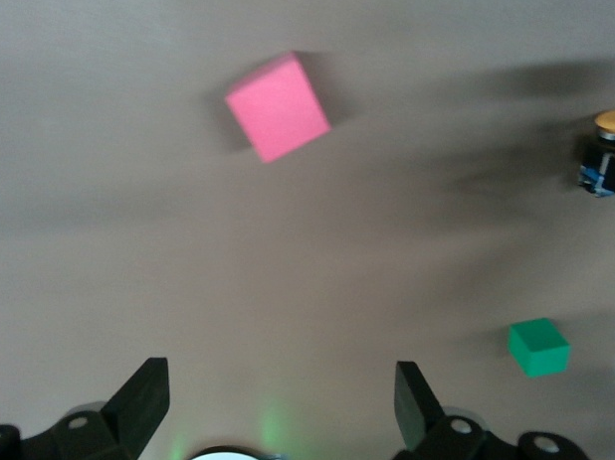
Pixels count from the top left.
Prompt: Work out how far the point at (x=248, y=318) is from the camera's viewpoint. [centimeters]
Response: Roughly 47.4 centimeters

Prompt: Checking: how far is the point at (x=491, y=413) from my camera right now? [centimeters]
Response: Roughly 61.3 centimeters

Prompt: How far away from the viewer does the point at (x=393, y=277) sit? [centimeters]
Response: Roughly 45.9 centimeters

